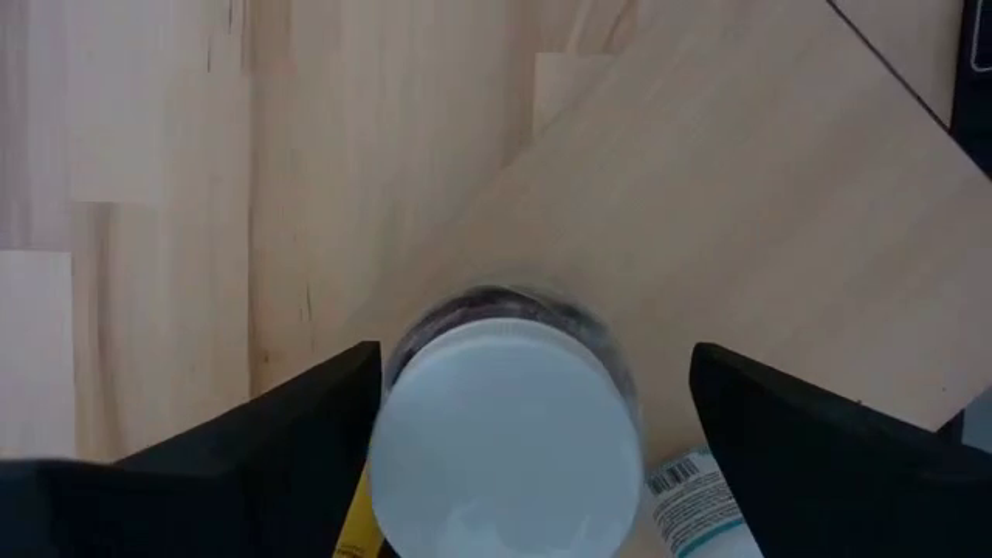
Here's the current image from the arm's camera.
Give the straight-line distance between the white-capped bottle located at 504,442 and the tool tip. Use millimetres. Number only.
27

